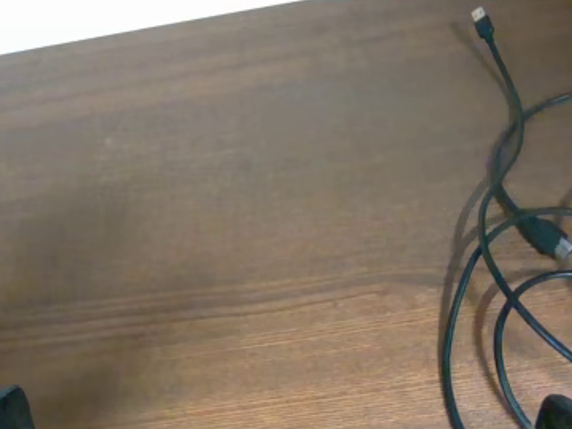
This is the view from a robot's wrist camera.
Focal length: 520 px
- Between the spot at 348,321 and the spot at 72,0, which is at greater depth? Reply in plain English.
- Checking the spot at 348,321 against the spot at 72,0, the farther from the camera turns out to be the spot at 72,0.
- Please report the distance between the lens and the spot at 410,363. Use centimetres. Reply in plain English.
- Along the camera's viewing axis, the spot at 410,363 is 36 cm out.
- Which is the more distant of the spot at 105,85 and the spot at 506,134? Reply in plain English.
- Measured from the camera, the farther of the spot at 105,85 and the spot at 506,134 is the spot at 105,85.
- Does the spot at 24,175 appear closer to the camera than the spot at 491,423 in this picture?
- Nope.
